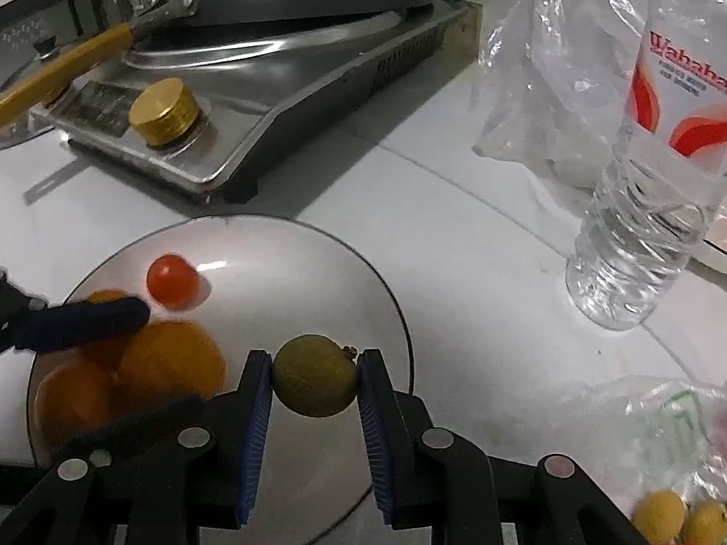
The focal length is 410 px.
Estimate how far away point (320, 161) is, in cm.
30.8
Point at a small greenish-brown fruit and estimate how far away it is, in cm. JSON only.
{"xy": [316, 375], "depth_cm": 10.8}
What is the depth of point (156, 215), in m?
0.282
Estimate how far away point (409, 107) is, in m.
0.364
